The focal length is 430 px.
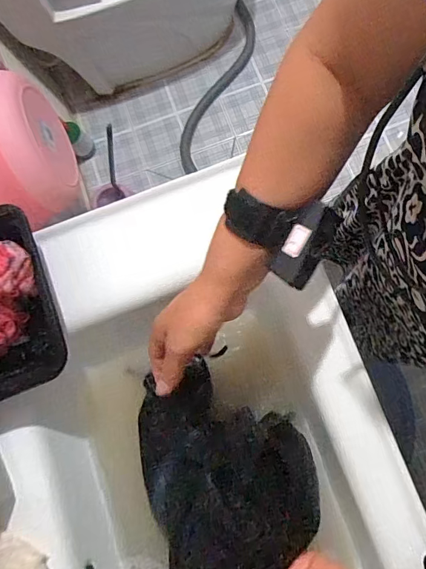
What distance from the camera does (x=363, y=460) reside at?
1.580 ft

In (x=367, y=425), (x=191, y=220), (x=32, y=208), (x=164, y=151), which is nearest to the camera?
(x=367, y=425)

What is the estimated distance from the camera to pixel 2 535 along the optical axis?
1.745 ft

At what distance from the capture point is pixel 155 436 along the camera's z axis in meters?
0.60

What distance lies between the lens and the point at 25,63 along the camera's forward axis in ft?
3.84

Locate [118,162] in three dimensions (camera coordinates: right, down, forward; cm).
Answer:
(-28.9, -40.6, 137.8)

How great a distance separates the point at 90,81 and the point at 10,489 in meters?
1.17

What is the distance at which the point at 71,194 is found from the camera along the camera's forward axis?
877mm

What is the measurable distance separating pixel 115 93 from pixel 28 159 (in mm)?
689

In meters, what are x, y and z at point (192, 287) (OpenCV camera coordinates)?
(-0.014, -0.003, 0.394)

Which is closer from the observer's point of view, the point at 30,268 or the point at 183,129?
the point at 30,268

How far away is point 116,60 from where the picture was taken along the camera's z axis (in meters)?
1.27

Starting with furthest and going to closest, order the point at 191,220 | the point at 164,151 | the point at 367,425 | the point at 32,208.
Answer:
the point at 164,151 → the point at 32,208 → the point at 191,220 → the point at 367,425

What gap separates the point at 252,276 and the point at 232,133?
42.88 inches

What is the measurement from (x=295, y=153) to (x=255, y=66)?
3.941ft

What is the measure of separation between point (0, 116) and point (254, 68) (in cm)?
86.7

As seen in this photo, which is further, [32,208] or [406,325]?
[32,208]

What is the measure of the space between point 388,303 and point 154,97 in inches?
45.77

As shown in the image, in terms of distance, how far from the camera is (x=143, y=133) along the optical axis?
4.557 ft

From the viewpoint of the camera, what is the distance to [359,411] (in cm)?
48.4

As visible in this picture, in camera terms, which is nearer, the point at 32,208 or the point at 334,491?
the point at 334,491

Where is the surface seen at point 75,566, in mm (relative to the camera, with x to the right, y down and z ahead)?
(-143, 304, 570)

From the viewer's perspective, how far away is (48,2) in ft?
3.19
